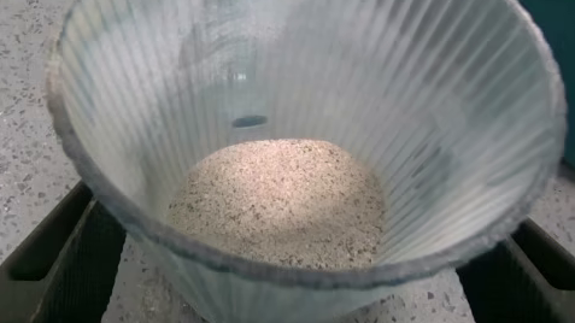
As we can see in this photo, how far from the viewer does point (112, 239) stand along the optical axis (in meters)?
0.096

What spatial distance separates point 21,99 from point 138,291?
4.55 inches

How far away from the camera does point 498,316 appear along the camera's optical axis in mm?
89

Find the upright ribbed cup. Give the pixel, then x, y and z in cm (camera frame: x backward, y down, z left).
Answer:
(305, 145), at (-18.2, -0.7, -0.8)

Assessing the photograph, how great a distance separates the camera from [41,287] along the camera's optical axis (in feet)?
0.218

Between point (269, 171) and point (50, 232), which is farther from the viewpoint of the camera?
point (269, 171)

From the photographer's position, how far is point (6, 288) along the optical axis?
0.213 ft

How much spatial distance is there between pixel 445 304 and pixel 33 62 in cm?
22.5

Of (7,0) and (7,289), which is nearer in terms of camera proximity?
(7,289)

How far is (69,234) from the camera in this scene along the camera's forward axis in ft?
0.260

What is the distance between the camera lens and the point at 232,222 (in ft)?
0.515

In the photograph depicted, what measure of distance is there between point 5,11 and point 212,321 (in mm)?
212

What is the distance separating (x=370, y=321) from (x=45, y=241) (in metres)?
0.117

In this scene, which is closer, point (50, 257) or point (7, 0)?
point (50, 257)

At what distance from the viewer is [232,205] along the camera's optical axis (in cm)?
16.1

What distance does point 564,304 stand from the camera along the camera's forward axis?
0.075 meters

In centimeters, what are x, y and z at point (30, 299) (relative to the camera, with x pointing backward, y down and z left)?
(-6.4, 2.5, 4.6)

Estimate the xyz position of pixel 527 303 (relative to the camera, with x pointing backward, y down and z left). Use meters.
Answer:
(-0.081, 0.028, -0.047)
